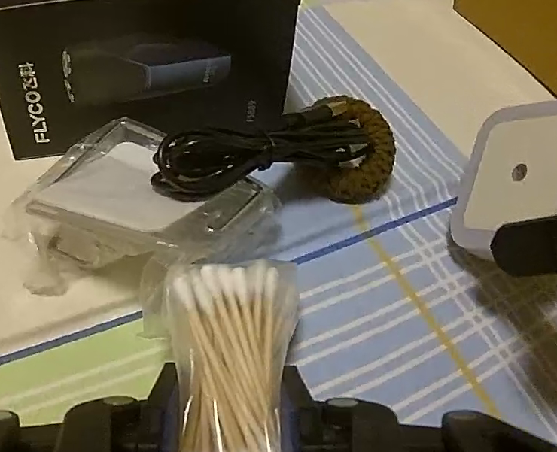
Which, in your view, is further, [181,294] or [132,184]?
[132,184]

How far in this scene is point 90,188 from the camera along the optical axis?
7.19 inches

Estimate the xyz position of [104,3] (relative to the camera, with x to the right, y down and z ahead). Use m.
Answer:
(-0.065, -0.085, 0.195)

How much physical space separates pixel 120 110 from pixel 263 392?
0.145 metres

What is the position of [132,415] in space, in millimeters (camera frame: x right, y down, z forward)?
(-29, 37, 104)

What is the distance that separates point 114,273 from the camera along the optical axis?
0.684 feet

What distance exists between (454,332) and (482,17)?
10.12 inches

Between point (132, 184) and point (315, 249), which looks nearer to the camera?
point (132, 184)

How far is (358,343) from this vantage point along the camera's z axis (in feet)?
0.665

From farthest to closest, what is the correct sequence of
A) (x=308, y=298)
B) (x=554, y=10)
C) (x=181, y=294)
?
(x=554, y=10)
(x=308, y=298)
(x=181, y=294)

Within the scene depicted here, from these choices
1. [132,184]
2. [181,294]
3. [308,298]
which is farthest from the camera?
[308,298]

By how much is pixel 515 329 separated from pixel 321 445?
0.144 meters

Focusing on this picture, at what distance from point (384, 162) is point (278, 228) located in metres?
0.054

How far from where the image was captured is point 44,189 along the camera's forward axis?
18.1 cm

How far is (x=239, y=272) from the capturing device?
16.2 centimetres

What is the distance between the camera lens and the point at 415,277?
0.739 feet

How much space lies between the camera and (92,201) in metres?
0.178

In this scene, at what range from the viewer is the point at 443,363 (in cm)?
20.1

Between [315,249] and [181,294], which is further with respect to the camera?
[315,249]

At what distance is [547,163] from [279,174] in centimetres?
11.7

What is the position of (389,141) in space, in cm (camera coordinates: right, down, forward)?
(4.9, -3.7, 24.2)

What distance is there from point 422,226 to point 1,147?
0.199m

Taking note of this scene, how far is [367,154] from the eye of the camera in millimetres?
237
